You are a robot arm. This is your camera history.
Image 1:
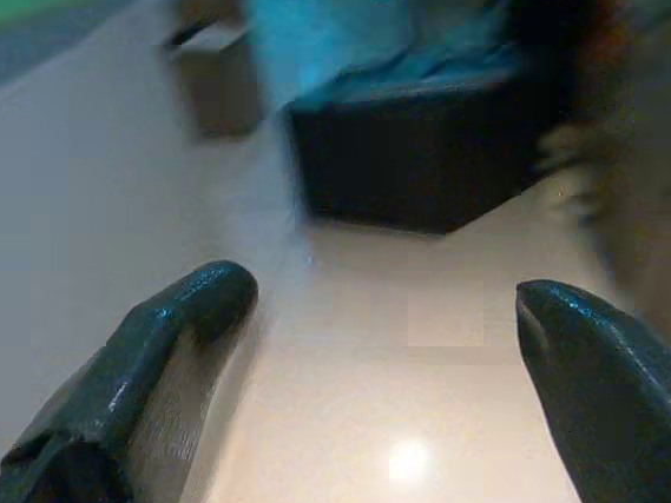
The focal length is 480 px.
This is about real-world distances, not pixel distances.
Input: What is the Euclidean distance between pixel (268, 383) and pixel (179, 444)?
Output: Close to 78.0 cm.
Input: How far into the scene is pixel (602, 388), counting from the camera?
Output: The camera is 7.2 cm from pixel (602, 388).
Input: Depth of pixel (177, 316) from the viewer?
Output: The depth is 7.4 cm.
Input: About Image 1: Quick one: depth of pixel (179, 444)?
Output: Approximately 7.3 cm.
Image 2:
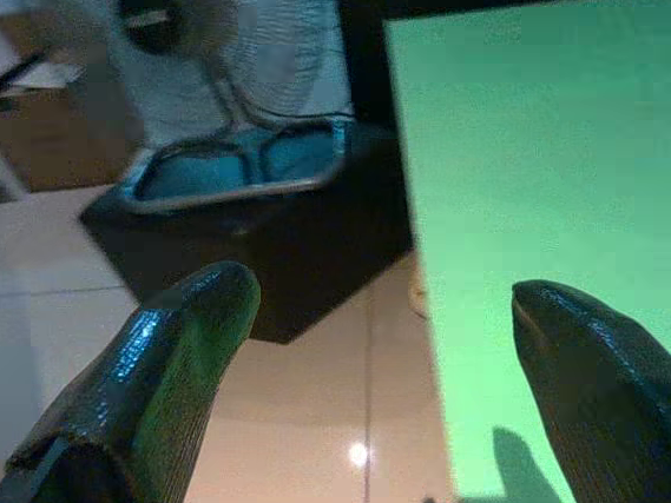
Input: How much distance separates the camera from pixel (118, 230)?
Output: That's 84.0 cm.
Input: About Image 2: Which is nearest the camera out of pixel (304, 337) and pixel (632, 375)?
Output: pixel (632, 375)
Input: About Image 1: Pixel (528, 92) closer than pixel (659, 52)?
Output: No
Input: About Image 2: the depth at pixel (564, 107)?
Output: About 39.2 cm.
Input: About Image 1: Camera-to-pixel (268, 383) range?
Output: Somewhere near 82.2 cm.
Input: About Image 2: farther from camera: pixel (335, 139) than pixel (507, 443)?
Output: Yes
